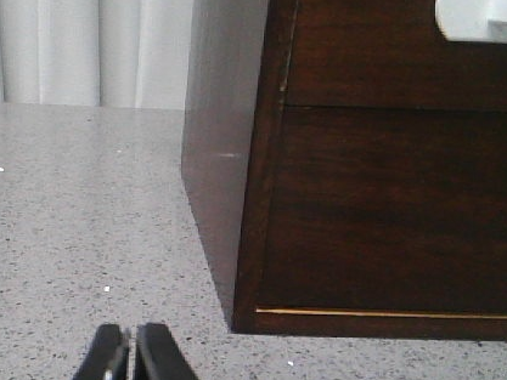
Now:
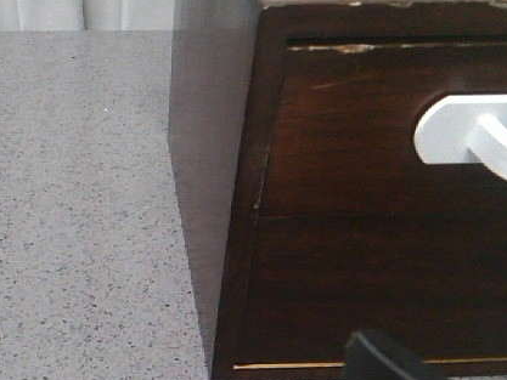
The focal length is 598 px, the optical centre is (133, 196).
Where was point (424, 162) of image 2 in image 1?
[448, 37]
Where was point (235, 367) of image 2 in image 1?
[258, 309]
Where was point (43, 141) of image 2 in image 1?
[56, 167]
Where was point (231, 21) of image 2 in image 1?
out of view
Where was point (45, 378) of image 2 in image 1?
[49, 322]
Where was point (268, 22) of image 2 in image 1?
out of view
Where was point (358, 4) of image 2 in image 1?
out of view
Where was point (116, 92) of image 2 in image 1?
[128, 142]
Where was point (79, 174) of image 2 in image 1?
[91, 188]
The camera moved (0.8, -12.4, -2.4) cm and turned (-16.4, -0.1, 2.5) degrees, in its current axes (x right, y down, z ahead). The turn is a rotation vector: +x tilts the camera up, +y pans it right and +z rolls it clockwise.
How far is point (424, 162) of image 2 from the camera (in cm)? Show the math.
Same point in image 1: (448, 37)
Lens distortion: small
Without the rotation = (448, 37) rotated by (16.4, 0.1, -2.5) degrees = (480, -184)
Disparity in y = -184 - 162 = -346 px
Pixels from centre = -184 - 196 = -380 px
Depth = (focal length * move down - pixels from centre * move ahead) / disparity = (598 * (-12.4) - (-380) * (-2.4)) / (-346) = (-7415.2 - 912) / (-346) = -8327.2 / (-346) = 24.1 cm
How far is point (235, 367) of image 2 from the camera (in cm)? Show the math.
Same point in image 1: (258, 309)
Lens distortion: small
Without the rotation = (258, 309) rotated by (16.4, 0.1, -2.5) degrees = (259, 131)
Disparity in y = 131 - 367 = -236 px
Pixels from centre = 131 - 196 = -65 px
Depth = (focal length * move down - pixels from centre * move ahead) / disparity = (598 * (-12.4) - (-65) * (-2.4)) / (-236) = (-7415.2 - 156) / (-236) = -7571.2 / (-236) = 32.1 cm
